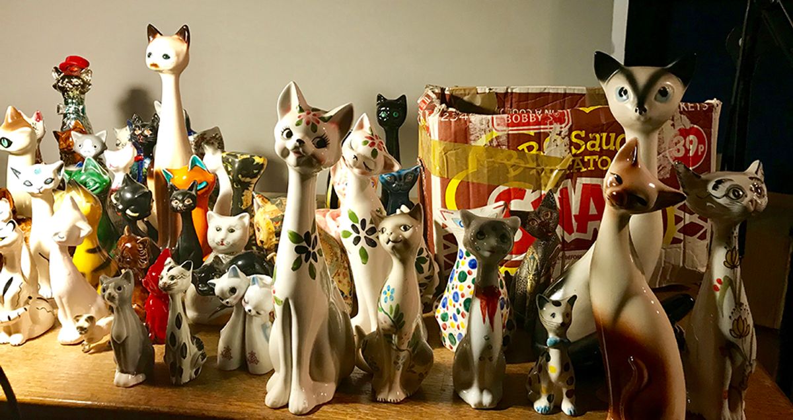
Comparing the gray cat figurine seen at (127, 332) with the ceramic cat figurine seen at (302, 265) by longest dimension, the larger is the ceramic cat figurine.
The kitten figurine seen at (632, 300) has a width of 7.4 cm.
The longest measurement of the kitten figurine seen at (632, 300) is around 23.9 cm.
Of the kitten figurine seen at (632, 300) and the cardboard box, the one in front from the camera's view is the kitten figurine.
The gray cat figurine seen at (127, 332) has a depth from the camera of 99.4 cm.
